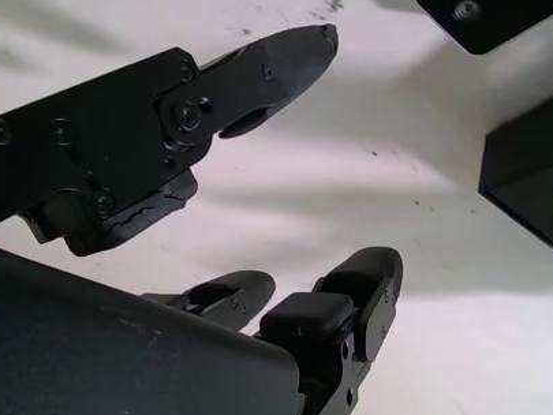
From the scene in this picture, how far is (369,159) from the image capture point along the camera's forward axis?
0.311 metres

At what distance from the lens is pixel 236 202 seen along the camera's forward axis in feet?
1.300

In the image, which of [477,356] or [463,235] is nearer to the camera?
[463,235]

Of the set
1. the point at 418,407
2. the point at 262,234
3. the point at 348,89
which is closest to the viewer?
the point at 348,89

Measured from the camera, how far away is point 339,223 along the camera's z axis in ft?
1.232

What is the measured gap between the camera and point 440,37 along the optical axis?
0.766ft

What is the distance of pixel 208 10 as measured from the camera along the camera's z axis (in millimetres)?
261

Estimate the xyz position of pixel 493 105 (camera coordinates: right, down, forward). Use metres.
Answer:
(0.101, -0.047, 0.253)

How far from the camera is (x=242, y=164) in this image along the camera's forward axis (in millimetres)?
355

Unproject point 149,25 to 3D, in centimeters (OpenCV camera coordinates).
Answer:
(-6.7, -9.6, 28.1)

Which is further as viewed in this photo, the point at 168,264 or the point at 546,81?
the point at 168,264

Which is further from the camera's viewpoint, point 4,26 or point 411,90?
point 4,26

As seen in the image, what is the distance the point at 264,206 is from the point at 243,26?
0.503 ft

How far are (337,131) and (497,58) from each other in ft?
0.306

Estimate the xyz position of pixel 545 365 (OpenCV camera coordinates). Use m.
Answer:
(0.224, 0.131, 0.449)

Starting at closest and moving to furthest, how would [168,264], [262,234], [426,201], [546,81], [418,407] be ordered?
1. [546,81]
2. [426,201]
3. [262,234]
4. [168,264]
5. [418,407]

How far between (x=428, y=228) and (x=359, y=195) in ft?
0.162

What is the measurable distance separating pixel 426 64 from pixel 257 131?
0.112m

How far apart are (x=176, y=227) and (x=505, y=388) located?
13.70 inches

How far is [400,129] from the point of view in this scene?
0.284m

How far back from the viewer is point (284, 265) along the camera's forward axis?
0.453 metres

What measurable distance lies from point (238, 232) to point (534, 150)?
0.248 metres

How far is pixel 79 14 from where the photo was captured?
0.290 m
